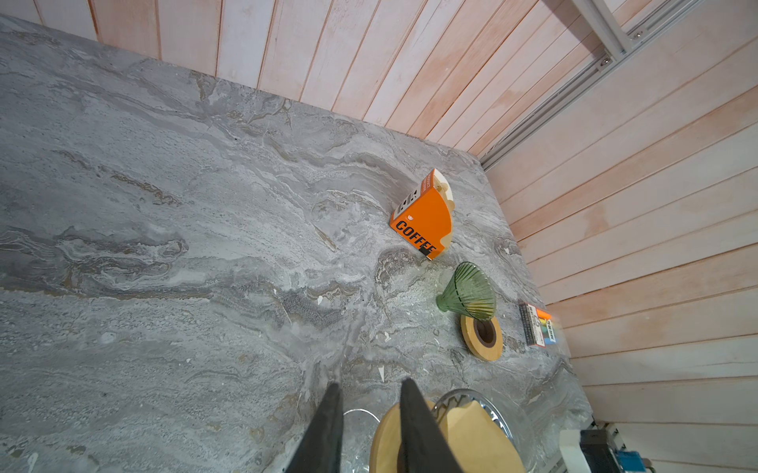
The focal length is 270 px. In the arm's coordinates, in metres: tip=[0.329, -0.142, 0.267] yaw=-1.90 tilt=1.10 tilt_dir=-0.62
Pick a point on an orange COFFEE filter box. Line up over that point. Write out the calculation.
Orange COFFEE filter box: pixel (422, 219)
Where the gripper would land: (249, 415)
Gap right in the image ≈ 0.218 m
Gap up in the image ≈ 0.280 m
Image right, in the arm's axes = (cos(yaw), sin(yaw)) = (cos(-1.90), sin(-1.90)) = (-0.323, -0.946)
Image up, in the arm's axes = (-sin(yaw), cos(yaw)) = (0.946, -0.323)
Move = gap right * image right + gap up * image up = 0.218 * (-0.323, -0.946) + 0.280 * (0.946, -0.323) = (0.194, -0.297) m
New position = tip + move = (0.329, -0.142) + (0.194, -0.297) = (0.523, -0.439) m
Length of the move = sqrt(0.194^2 + (-0.297)^2) = 0.355 m
Lined up before moving (within 0.02 m)? 0.355 >= 0.02, so no
